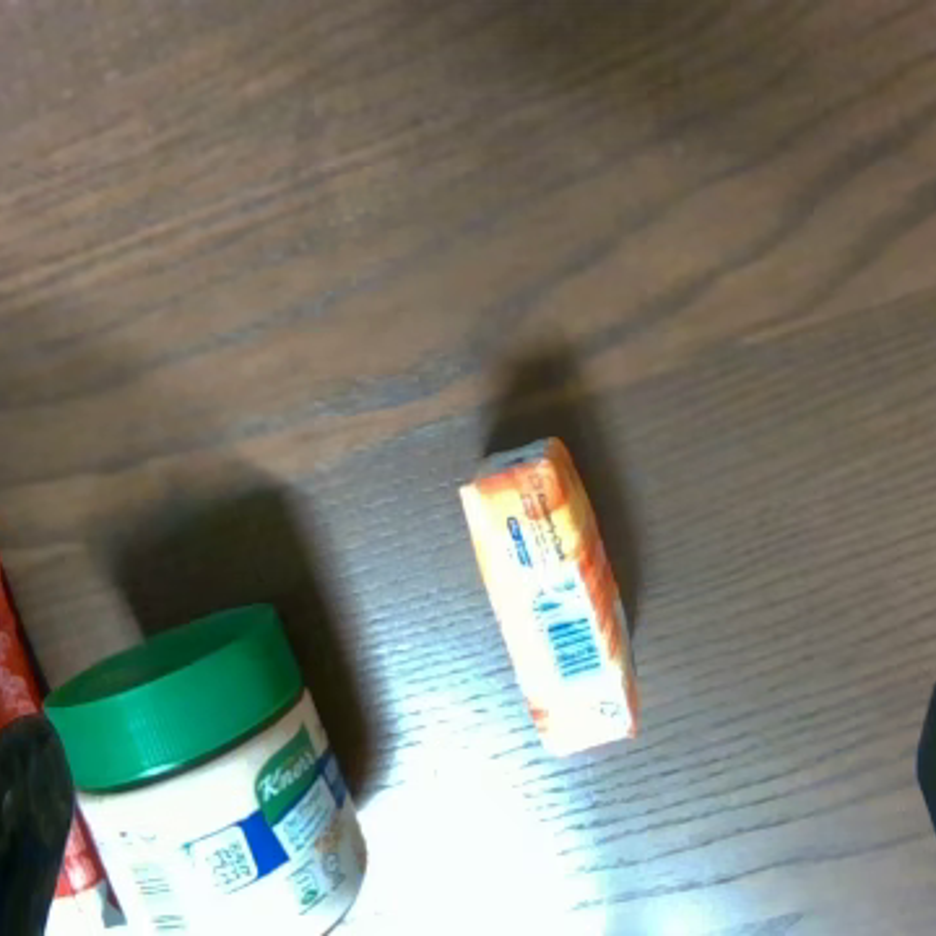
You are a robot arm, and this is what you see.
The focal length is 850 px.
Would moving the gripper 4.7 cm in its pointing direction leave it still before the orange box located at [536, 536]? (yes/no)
Yes
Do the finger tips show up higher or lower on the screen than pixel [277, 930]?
The finger tips are higher in the picture.
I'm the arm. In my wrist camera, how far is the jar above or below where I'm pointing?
Estimate: 9.0 cm down.
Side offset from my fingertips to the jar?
Roughly 6.5 cm to the left.
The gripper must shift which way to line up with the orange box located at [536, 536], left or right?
Right, that's it.
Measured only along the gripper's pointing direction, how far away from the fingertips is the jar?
That'd be 8.4 cm.
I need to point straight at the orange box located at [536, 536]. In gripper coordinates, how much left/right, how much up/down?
Shift 1.5 cm to the right and 3.0 cm down.
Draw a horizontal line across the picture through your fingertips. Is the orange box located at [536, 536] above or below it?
The orange box located at [536, 536] appears above the fingertips in the picture.
